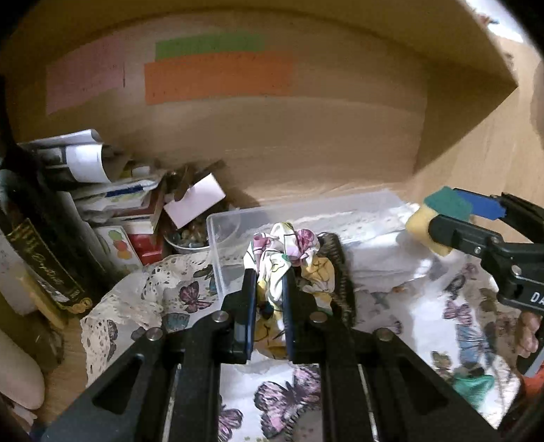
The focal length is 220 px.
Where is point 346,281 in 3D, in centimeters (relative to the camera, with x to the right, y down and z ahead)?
(7.3, 5.9, 19.7)

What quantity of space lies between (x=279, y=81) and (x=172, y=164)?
19.2 cm

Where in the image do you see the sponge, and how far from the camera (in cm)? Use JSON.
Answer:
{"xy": [420, 225], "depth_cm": 12.0}

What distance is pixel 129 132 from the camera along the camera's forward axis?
23.0 centimetres

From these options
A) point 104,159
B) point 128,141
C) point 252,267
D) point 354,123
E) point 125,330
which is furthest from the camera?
point 354,123

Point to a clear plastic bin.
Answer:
(221, 219)

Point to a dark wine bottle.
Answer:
(28, 219)

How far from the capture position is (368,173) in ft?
1.280

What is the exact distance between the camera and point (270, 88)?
25.7cm

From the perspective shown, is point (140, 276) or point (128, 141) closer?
point (140, 276)

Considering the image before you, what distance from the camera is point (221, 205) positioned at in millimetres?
295

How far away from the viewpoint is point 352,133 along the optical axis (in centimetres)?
33.1

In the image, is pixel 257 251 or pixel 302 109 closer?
pixel 257 251

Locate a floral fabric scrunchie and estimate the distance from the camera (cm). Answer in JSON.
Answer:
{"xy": [287, 251], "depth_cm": 13.0}

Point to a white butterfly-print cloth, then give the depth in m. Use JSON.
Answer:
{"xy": [287, 398], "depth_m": 0.138}

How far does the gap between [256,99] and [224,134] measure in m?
0.067

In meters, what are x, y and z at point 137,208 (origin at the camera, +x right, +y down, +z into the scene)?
(-0.136, -0.013, 0.188)

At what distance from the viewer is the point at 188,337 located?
0.064m

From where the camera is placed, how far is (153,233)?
8.23 inches

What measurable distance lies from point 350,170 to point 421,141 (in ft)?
0.686

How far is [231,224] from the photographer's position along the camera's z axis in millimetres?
235

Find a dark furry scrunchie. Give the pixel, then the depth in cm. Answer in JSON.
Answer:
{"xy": [341, 275], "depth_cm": 19.4}

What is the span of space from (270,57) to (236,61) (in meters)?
0.048
